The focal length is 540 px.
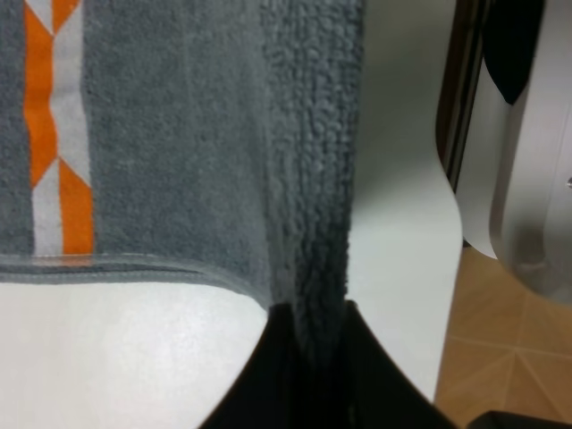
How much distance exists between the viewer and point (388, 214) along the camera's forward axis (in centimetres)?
25.9

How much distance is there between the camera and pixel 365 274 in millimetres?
264

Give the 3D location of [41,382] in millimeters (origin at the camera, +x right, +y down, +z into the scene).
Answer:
(-124, 88, 281)

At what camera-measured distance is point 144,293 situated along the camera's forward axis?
0.879ft

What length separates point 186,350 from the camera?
0.889 ft

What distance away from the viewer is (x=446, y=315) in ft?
0.87

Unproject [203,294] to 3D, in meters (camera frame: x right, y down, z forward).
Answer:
(-0.040, 0.041, 0.266)

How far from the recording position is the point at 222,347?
0.27 metres

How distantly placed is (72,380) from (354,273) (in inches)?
6.01

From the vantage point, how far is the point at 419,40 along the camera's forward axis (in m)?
0.24

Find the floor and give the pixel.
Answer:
[500, 339]

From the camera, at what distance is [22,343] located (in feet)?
0.91

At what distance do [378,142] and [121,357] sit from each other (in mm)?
165

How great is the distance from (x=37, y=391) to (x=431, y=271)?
20.9cm
